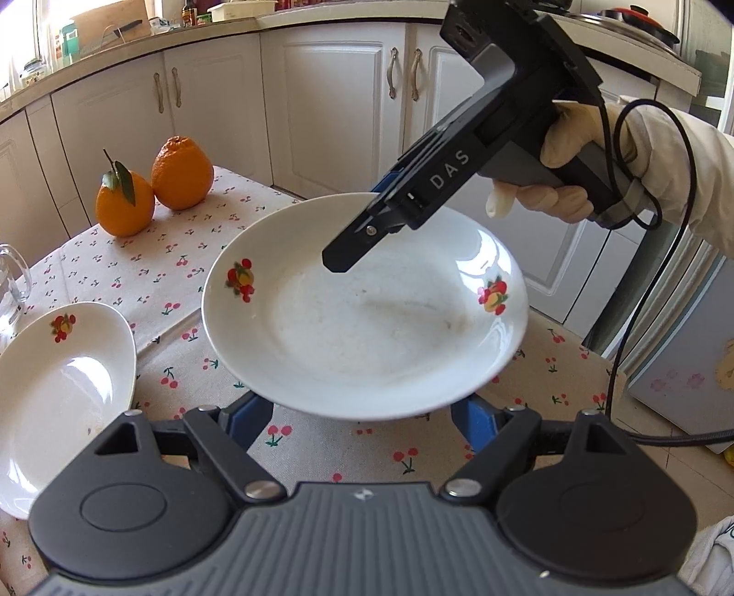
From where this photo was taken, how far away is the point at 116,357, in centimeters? Around 20.2 centimeters.
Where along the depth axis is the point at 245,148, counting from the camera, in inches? About 46.0 inches.
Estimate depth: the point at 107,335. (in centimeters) Maybe 20.8 centimeters.
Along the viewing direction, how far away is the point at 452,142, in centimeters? Roughly 12.9 centimeters.
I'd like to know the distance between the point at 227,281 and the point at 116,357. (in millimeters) Looks like 124 millimeters.
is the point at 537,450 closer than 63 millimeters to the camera No.
